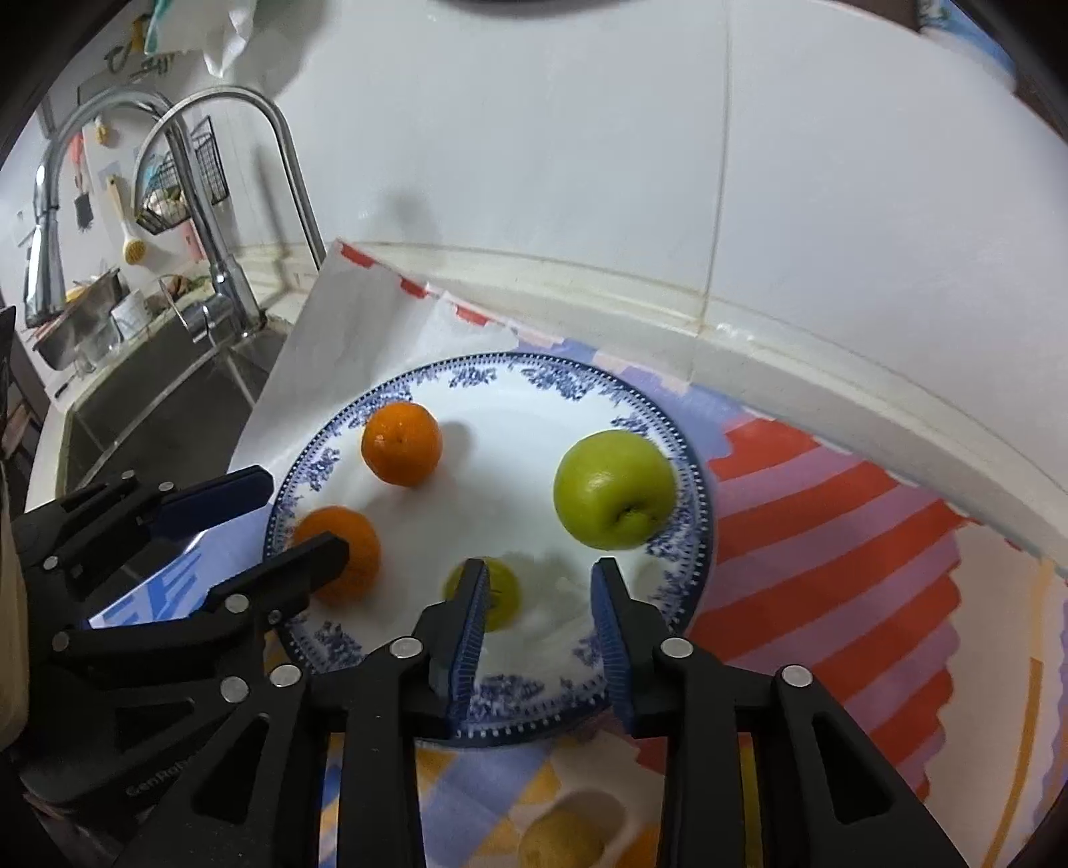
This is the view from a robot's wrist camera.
Can you work out the 3D position of the big green apple relative to the camera? Please use x right, y down, z forward and give the numbers in cm. -> (2.7, 1.1, 14.9)
